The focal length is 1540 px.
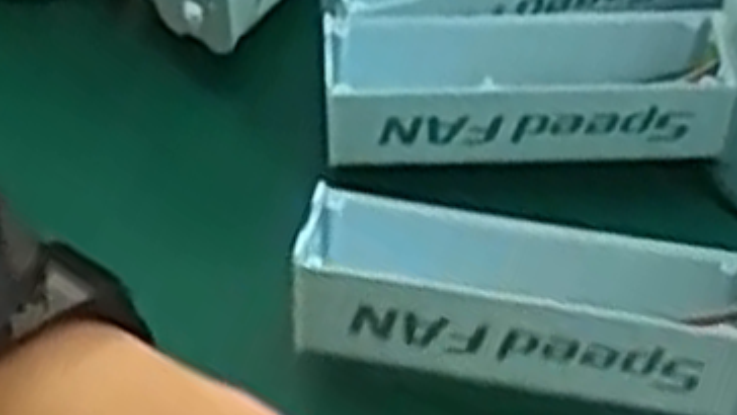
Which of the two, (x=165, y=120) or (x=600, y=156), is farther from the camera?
(x=165, y=120)

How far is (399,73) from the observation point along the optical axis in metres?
0.364

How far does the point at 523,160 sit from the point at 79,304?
0.429 ft

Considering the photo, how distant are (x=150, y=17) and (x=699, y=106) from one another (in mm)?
152

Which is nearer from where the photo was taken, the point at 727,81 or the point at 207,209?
the point at 727,81

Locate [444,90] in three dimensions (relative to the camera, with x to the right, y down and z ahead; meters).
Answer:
(0.018, -0.027, 0.359)

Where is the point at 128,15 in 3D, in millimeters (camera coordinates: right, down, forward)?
(-66, -53, 428)

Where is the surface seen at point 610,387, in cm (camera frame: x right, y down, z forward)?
(5.1, 3.8, 32.3)

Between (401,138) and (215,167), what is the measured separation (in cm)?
6.3

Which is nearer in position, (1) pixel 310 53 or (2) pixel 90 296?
(2) pixel 90 296

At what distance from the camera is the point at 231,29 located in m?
0.398

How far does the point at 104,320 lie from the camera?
0.292m

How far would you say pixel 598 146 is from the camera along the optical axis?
375 mm

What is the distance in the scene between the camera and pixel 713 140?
1.222ft

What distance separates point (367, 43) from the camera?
37.2 centimetres

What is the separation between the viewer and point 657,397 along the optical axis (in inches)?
12.70

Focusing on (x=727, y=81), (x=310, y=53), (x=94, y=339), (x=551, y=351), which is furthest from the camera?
(x=310, y=53)

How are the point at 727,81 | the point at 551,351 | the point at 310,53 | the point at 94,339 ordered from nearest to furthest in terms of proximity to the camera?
the point at 94,339, the point at 551,351, the point at 727,81, the point at 310,53

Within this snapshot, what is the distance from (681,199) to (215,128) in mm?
123

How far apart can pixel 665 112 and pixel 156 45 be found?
0.141m

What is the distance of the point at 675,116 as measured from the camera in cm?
36.6

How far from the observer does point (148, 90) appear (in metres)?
0.424

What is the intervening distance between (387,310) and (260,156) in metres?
0.091
